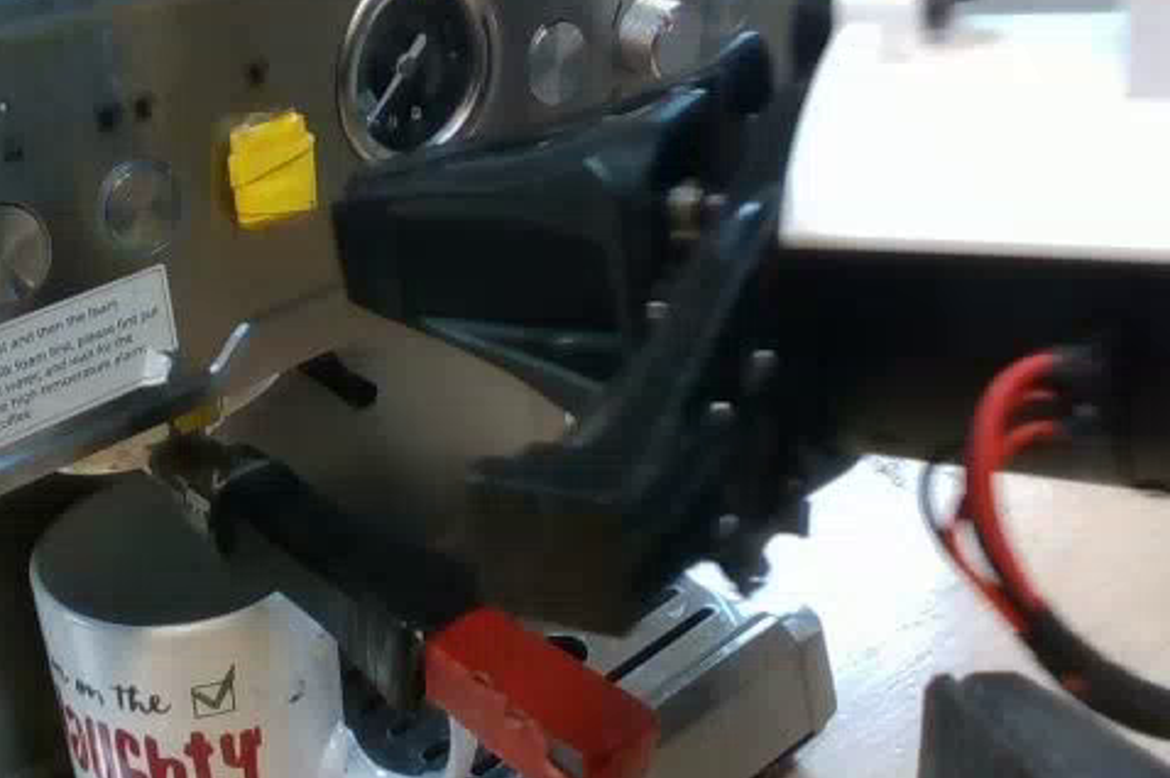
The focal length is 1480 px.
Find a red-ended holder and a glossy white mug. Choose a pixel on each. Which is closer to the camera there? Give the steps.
Red-ended holder: at (542, 710), depth ≈ 28.6 cm
Glossy white mug: at (216, 752), depth ≈ 41.1 cm
Compare the depths: 28.6 < 41.1
Answer: red-ended holder
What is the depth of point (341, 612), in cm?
32.0
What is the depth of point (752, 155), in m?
0.21
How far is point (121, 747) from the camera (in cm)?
41.5
